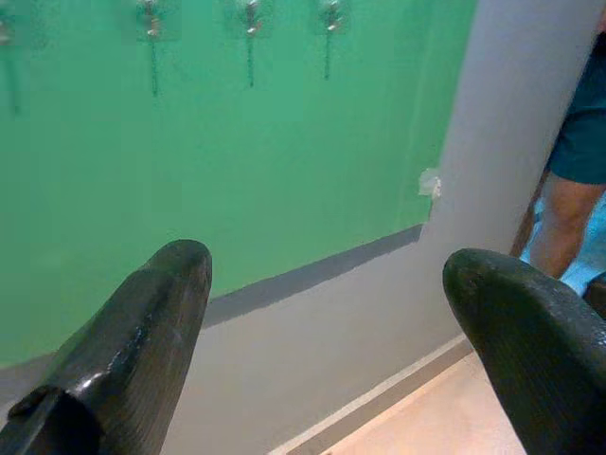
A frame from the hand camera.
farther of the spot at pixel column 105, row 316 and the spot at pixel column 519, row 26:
The spot at pixel column 519, row 26.
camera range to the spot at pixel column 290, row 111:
40.0 cm.
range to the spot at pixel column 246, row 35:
34.2 cm.
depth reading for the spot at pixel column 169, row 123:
33.9 cm.
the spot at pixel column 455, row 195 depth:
67.5 cm.
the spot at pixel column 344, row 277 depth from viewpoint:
60.5 cm.
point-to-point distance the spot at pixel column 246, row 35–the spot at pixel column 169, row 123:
10.4 cm.
